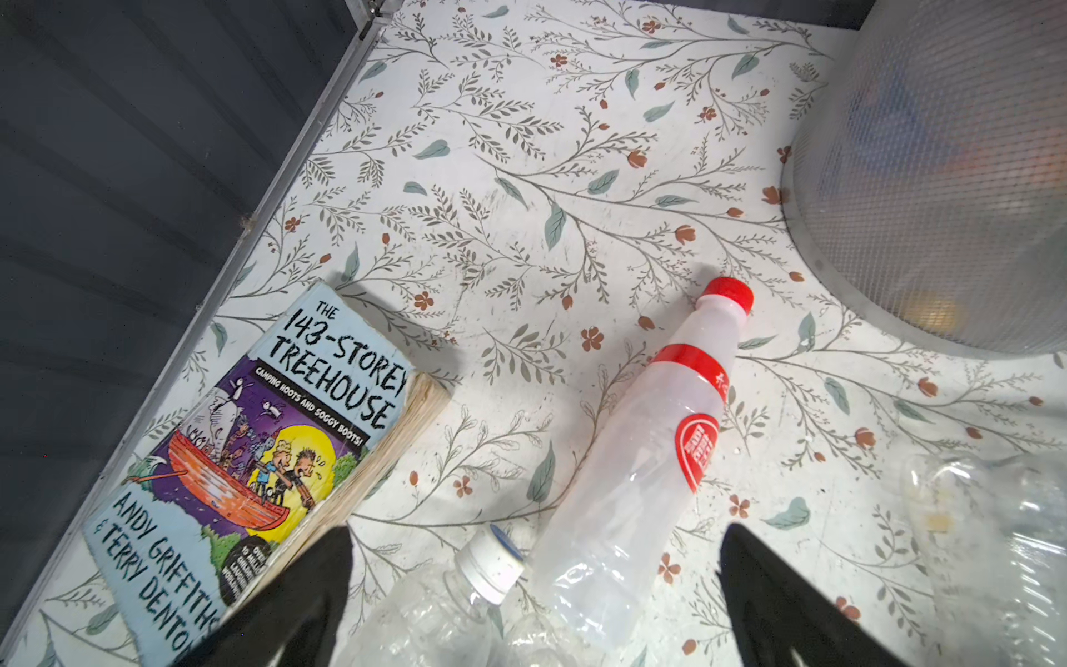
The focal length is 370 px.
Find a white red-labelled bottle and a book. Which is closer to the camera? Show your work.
White red-labelled bottle: pixel (598, 549), depth ≈ 17.3 cm
Book: pixel (283, 448), depth ≈ 22.8 cm
Comparison: 17.3 < 22.8
Closer to the camera: white red-labelled bottle
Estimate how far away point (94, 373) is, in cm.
29.1
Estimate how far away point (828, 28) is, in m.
0.336
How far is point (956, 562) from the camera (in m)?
0.206
